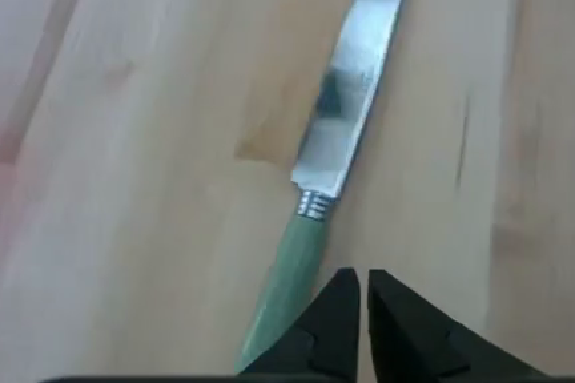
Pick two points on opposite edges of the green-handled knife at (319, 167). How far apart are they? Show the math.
Actual span ≈ 1.8 cm
Opposite edges: (297, 161), (346, 176)
Apparent span = √((346 - 297)² + (176 - 161)²) = 51 px
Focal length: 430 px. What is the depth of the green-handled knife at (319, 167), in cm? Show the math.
Distance from the camera = focal length · actual span / apparent span = 430 · 1.8 / 51 = 15.2 cm
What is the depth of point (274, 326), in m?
0.13
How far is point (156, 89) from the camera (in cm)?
16.7
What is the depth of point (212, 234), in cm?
14.7
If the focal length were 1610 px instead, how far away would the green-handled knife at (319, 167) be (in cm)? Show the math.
Distance from the camera = focal length · actual span / apparent span = 1610 · 1.8 / 51 = 56.8 cm
